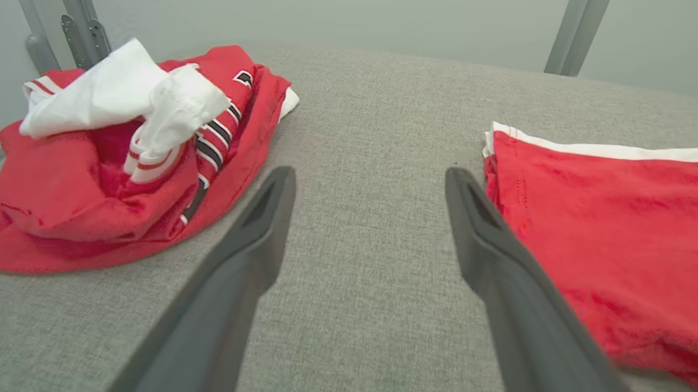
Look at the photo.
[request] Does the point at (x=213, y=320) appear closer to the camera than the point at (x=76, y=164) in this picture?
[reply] Yes.
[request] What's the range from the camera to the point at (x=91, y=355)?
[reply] 171 millimetres.
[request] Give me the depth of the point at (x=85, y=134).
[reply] 202 millimetres.
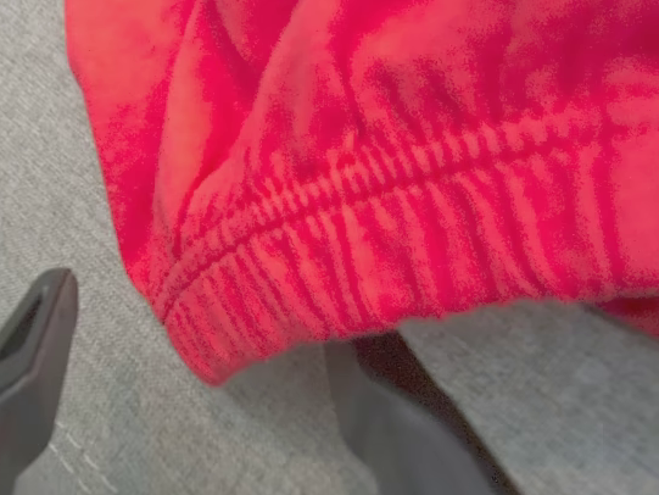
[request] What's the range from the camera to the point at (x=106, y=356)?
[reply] 112 millimetres.
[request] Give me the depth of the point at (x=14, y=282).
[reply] 120 millimetres.
